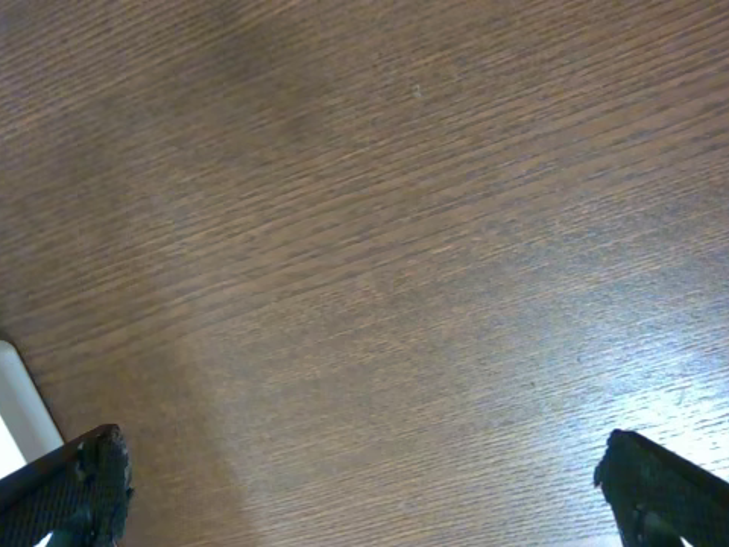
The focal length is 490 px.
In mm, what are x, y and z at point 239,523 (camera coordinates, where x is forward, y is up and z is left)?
(240, -122, 61)

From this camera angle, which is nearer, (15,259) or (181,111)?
(181,111)

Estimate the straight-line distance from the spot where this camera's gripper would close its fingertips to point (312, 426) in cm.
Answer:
13.7

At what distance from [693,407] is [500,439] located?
0.082m

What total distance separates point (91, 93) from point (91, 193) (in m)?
0.041

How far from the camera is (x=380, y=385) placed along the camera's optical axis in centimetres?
21.8

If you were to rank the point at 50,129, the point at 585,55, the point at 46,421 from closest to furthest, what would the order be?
the point at 585,55, the point at 50,129, the point at 46,421

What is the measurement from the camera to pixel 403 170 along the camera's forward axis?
198mm

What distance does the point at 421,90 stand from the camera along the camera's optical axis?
7.52 inches

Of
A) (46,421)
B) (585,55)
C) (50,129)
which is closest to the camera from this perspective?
(585,55)

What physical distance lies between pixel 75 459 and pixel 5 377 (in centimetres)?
17.9

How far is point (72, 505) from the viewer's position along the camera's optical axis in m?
0.077

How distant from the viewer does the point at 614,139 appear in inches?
7.42

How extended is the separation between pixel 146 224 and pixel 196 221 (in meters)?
0.023

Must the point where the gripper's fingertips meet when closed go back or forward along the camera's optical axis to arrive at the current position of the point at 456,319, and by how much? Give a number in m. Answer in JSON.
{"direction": "forward", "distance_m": 0.114}

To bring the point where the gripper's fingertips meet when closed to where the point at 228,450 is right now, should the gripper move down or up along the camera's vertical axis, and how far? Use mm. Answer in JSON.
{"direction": "down", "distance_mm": 49}

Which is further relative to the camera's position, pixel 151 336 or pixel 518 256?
pixel 151 336

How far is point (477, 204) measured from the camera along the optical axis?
198 mm

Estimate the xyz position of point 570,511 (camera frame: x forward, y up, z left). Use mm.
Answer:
(223, -108, -94)

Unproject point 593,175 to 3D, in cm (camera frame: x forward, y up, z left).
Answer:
(19.2, 3.8, -9.0)

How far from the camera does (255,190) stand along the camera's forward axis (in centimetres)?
20.5

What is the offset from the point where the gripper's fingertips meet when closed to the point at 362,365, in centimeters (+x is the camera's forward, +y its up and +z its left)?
(12.2, -0.6, 0.1)

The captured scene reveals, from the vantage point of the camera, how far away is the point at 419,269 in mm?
206

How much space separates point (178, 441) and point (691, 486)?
217mm

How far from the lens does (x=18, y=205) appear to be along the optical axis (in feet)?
0.707

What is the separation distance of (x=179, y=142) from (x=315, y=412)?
13.1 cm

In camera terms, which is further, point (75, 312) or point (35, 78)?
point (75, 312)
